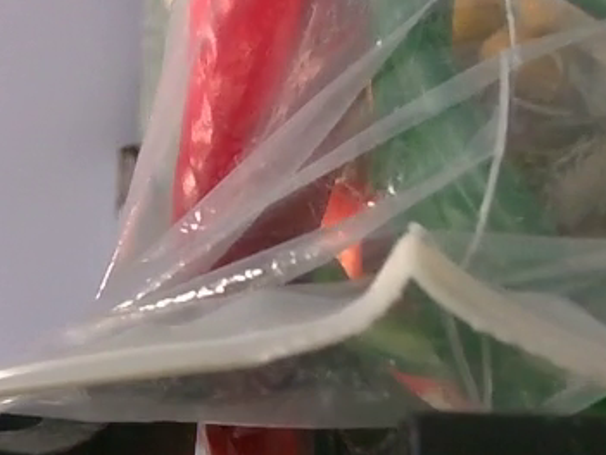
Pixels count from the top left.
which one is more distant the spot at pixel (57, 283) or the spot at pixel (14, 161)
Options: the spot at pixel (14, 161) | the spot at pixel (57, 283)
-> the spot at pixel (57, 283)
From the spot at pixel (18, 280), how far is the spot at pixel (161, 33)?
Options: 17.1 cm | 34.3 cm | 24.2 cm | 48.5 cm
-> 34.3 cm
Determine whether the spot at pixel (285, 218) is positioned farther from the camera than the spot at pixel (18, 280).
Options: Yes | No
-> No
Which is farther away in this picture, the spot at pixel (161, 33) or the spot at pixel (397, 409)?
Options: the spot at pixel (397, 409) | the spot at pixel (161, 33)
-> the spot at pixel (161, 33)
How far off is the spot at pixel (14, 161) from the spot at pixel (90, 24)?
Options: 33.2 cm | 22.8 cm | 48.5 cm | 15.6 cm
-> 15.6 cm
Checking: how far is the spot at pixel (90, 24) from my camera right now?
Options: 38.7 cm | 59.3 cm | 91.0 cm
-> 59.3 cm
